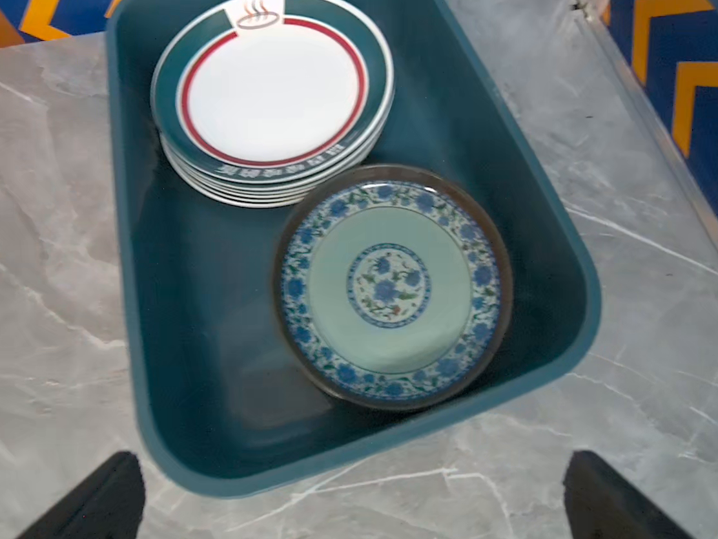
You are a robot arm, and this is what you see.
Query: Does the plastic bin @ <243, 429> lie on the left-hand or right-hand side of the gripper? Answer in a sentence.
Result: To reach the plastic bin @ <243, 429>, the hand has to go left.
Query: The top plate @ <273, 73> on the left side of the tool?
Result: yes
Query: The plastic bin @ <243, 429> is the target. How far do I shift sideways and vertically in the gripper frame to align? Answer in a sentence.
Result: The gripper should go 2.7 inches to the left and 5.3 inches down.
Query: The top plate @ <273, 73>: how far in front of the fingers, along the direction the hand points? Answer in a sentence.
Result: Moving straight along its axis, the tool tip reaches the level of the top plate @ <273, 73> after 12.1 inches.
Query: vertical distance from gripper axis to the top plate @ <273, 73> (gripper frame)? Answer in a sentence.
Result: In the gripper's frame, the top plate @ <273, 73> sits relative to its pointing line, up or down, at 1.4 inches up.
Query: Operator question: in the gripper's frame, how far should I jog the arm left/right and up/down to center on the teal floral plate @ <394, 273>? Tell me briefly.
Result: You'd move 1.0 inches to the right and 2.6 inches down.
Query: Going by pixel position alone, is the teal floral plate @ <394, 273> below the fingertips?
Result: No.
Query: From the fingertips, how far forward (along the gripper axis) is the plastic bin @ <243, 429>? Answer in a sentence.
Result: In the pointing direction, the distance still to close between the jaws and the plastic bin @ <243, 429> is 4.9 inches.
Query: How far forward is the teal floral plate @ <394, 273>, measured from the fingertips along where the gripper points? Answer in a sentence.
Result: Along the tool axis, the teal floral plate @ <394, 273> sits beyond the tool tip by 7.2 inches.
